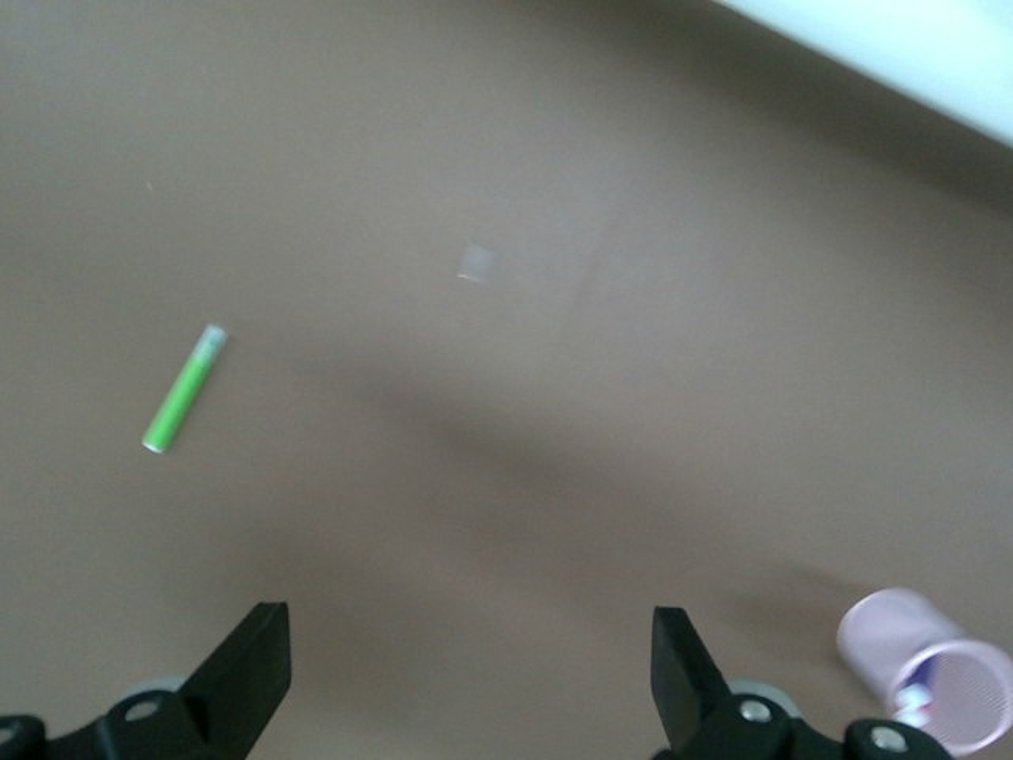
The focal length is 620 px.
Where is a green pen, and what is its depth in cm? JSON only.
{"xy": [184, 391], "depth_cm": 56.4}
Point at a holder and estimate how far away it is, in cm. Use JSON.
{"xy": [926, 670], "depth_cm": 46.7}
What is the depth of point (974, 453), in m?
0.528
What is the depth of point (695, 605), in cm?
56.5
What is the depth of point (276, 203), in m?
0.539
